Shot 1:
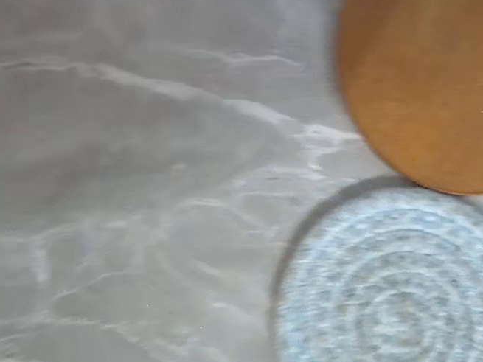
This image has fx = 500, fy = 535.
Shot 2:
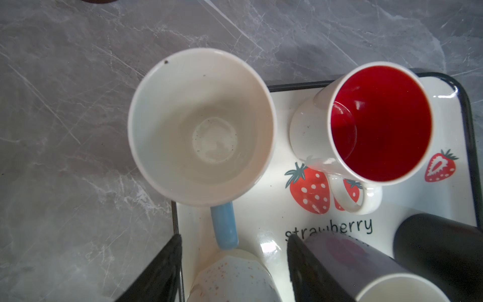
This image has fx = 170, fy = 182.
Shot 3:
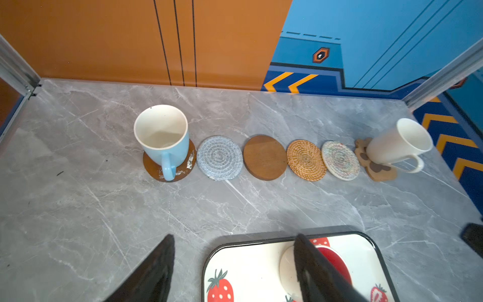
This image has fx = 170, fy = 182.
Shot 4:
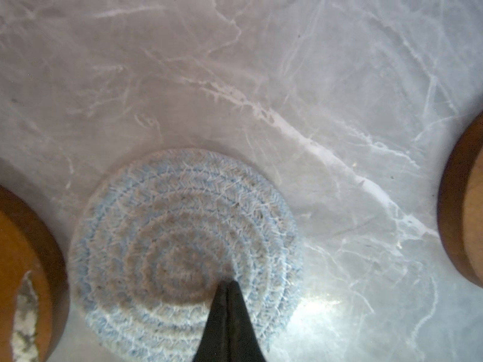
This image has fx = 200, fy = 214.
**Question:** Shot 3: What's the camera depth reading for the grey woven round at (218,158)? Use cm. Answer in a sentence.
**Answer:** The estimated depth of the grey woven round at (218,158) from the camera is 38.9 centimetres.

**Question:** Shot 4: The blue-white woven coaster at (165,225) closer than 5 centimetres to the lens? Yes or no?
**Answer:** no

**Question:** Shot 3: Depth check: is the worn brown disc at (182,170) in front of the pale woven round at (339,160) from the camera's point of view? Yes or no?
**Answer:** yes

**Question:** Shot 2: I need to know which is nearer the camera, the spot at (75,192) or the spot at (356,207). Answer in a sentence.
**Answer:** Comparing the spot at (75,192) and the spot at (356,207), the smaller distance from the camera belongs to the spot at (356,207).

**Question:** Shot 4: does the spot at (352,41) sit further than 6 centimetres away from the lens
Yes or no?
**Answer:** yes

